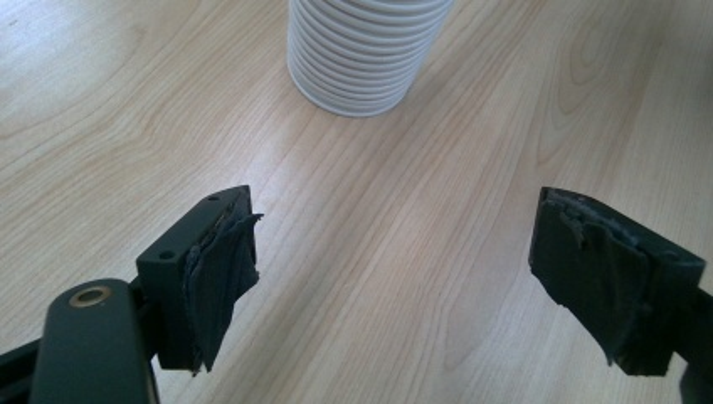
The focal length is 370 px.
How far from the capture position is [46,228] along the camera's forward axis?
0.15m

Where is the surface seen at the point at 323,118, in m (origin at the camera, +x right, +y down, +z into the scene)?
(-0.017, -0.045, 0.194)

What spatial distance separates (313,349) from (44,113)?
16.3cm

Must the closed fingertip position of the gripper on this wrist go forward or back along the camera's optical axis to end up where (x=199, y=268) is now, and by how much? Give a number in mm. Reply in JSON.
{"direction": "back", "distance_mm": 54}

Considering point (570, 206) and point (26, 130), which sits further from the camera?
point (26, 130)

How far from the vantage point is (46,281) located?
0.14 m

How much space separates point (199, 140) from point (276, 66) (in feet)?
0.20

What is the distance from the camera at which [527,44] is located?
0.25 m

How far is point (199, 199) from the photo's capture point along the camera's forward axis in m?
0.17

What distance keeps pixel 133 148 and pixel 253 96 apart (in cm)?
6.2

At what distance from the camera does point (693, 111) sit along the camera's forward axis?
0.840 ft

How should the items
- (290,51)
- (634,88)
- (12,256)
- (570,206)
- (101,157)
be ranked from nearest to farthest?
(570,206), (12,256), (101,157), (290,51), (634,88)

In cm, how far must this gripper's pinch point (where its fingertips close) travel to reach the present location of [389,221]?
6.7

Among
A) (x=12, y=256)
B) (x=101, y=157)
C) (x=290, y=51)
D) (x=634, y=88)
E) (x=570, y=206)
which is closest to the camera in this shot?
(x=570, y=206)

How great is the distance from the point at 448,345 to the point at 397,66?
0.426ft

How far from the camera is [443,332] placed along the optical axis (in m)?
0.17

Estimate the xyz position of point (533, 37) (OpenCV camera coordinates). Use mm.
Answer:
(122, -114, 250)

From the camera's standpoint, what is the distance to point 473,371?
6.40 inches

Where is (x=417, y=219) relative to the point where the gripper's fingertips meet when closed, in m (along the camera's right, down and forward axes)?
(0.021, 0.001, 0.070)

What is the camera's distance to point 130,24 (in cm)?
19.2

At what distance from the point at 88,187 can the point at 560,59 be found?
28.7 centimetres

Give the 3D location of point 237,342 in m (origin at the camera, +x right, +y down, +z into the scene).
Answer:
(-0.048, 0.057, 0.148)

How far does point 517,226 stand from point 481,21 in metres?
0.14

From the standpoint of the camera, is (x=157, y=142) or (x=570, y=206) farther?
(x=157, y=142)

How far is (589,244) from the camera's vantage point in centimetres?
6.5

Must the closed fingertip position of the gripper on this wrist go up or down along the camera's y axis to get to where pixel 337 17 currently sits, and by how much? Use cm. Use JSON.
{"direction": "up", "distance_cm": 8.1}
